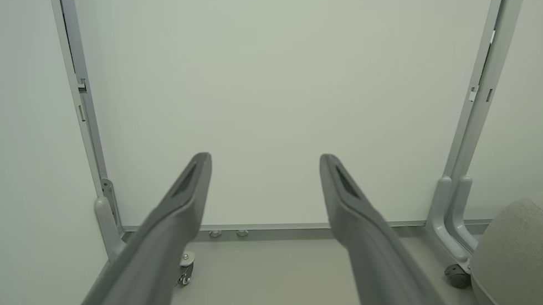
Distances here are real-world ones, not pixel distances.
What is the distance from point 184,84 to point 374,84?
1.457 ft

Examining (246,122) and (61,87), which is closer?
(61,87)

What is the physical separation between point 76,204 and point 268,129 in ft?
1.418

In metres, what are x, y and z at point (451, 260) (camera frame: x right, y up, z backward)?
(0.508, -0.305, -0.780)

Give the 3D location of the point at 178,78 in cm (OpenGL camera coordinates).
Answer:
(-20.8, 16.5, -59.5)

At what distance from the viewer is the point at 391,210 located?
2.663 feet

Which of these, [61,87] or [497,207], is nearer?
[61,87]

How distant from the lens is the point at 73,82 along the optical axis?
0.478 meters

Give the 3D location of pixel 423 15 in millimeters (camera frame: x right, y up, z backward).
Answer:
(336, 303, -604)

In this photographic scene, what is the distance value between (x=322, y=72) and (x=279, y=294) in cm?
53.6

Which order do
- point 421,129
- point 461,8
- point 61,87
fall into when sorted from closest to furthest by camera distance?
point 61,87 < point 461,8 < point 421,129

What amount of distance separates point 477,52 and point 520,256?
0.456 metres

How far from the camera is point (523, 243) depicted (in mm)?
495

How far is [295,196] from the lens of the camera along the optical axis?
75.7cm

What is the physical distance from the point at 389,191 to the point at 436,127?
0.686 ft

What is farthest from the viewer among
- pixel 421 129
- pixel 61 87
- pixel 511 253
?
pixel 421 129

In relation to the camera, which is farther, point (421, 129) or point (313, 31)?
point (421, 129)

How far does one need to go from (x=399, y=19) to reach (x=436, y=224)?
0.578 meters

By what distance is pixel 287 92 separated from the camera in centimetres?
63.8

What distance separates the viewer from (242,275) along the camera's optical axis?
70.4 cm

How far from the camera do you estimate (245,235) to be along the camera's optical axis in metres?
0.838

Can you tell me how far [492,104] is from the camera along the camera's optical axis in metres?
0.706

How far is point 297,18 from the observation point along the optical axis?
22.73 inches
